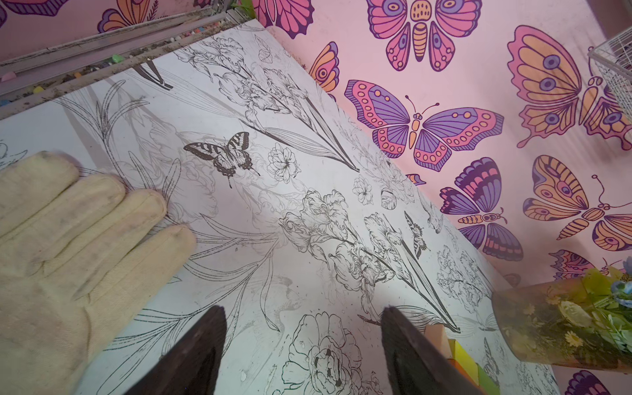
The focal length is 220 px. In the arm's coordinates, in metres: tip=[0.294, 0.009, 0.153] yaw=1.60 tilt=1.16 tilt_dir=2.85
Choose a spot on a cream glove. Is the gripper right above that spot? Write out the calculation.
Cream glove: pixel (68, 256)
Going straight down, the gripper lands at: (210, 335)
Offset right in the picture ≈ -0.110 m
Offset up in the picture ≈ 0.042 m
Picture right, in the arm's axes = (cos(yaw), sin(yaw)) = (cos(1.60), sin(1.60)) = (-0.029, 1.000)
Picture up, in the arm's axes = (-sin(yaw), cos(yaw)) = (-1.000, -0.029)
Move = offset right × picture right + offset up × picture up = -0.110 × (-0.029, 1.000) + 0.042 × (-1.000, -0.029) = (-0.039, -0.111) m
Target = tip + move = (0.294, 0.009) + (-0.039, -0.111) = (0.255, -0.102) m
Length of the move = √((-0.039)² + (-0.111)²) = 0.118 m
Lined up (within 0.02 m)? 0.118 ≥ 0.02, so no
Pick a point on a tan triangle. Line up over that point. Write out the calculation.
Tan triangle: pixel (436, 333)
Going straight down, the gripper lands at: (210, 335)
Offset right in the picture ≈ 0.332 m
Offset up in the picture ≈ 0.008 m
Picture right, in the arm's axes = (cos(yaw), sin(yaw)) = (cos(1.60), sin(1.60)) = (-0.029, 1.000)
Picture up, in the arm's axes = (-sin(yaw), cos(yaw)) = (-1.000, -0.029)
Move = offset right × picture right + offset up × picture up = 0.332 × (-0.029, 1.000) + 0.008 × (-1.000, -0.029) = (-0.018, 0.332) m
Target = tip + move = (0.294, 0.009) + (-0.018, 0.332) = (0.276, 0.341) m
Length of the move = √((-0.018)² + 0.332²) = 0.332 m
Lined up already (within 0.02 m)? 0.332 ≥ 0.02, so no
